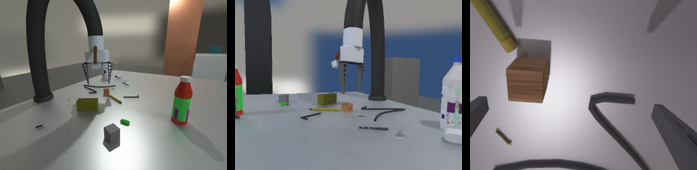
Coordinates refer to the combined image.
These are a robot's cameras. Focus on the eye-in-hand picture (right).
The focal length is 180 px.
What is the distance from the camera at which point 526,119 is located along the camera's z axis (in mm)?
190

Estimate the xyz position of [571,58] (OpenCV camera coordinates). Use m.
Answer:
(-0.011, -0.024, 0.162)

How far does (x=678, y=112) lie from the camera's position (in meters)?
0.192

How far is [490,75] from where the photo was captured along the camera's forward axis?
165 millimetres

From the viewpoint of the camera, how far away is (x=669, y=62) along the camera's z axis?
16.7 cm

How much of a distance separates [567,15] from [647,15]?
0.063 metres

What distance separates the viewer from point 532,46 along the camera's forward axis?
6.09 inches

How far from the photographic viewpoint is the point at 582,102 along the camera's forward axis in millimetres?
183

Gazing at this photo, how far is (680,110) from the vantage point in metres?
0.192

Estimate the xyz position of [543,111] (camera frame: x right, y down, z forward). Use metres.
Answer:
(-0.042, 0.027, 0.186)

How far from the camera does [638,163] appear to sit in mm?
216

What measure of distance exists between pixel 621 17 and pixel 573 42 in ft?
0.143

